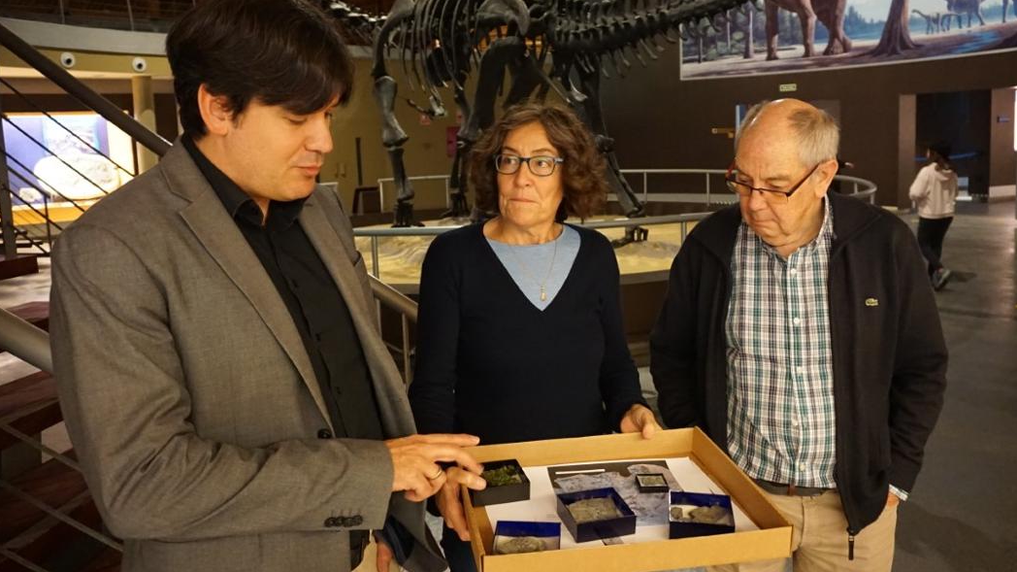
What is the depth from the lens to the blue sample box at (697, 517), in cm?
114.6
